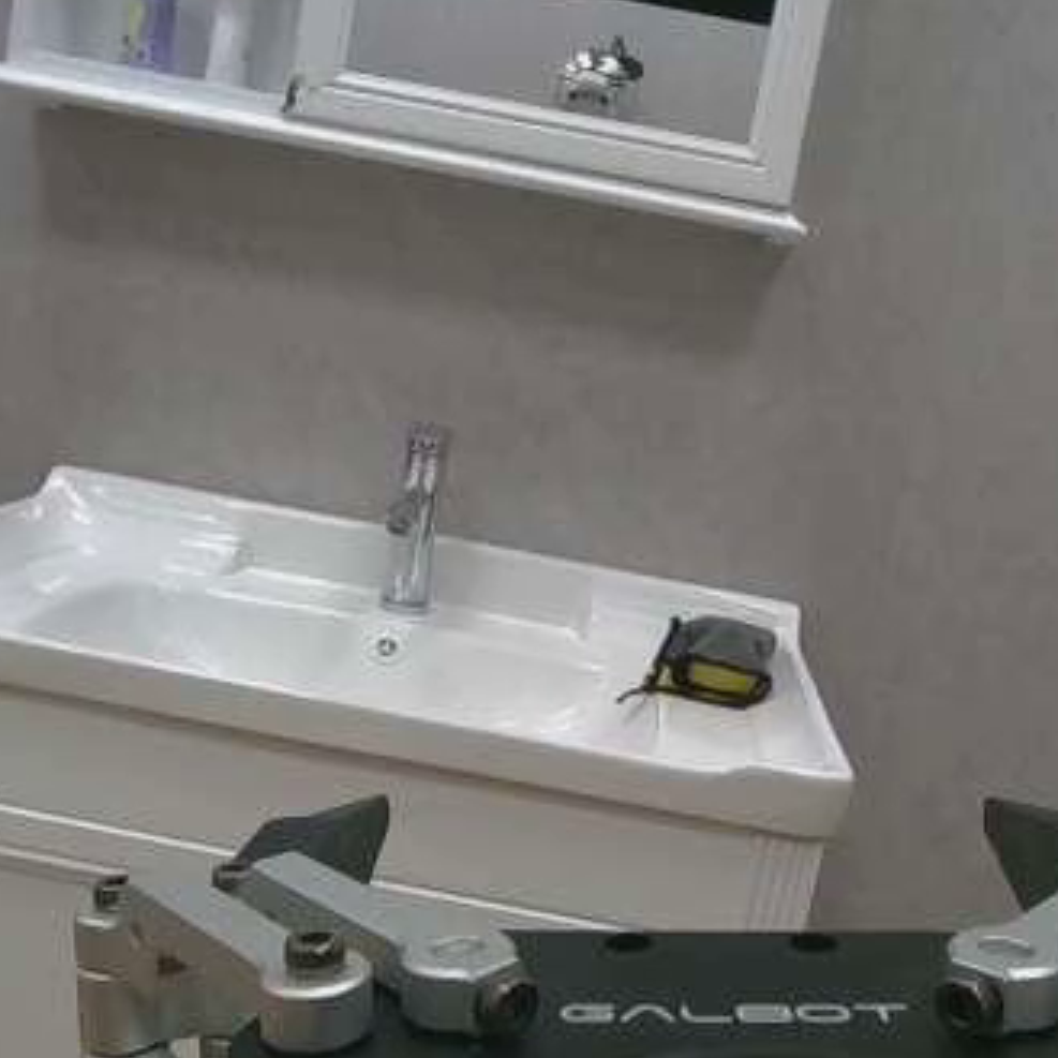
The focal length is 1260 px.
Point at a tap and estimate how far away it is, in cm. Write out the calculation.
Position in the image: (410, 522)
Edge pixels: (401, 613), (426, 422)
Apparent size = sqrt((426 - 401)**2 + (613 - 422)**2) = 193 px
Actual size ~ 19.7 cm
Depth = focal length * actual size / apparent size = 1260 * 19.7 / 193 = 128.6 cm
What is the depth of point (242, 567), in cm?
130.5
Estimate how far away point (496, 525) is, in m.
1.340
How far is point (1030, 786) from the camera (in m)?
1.364
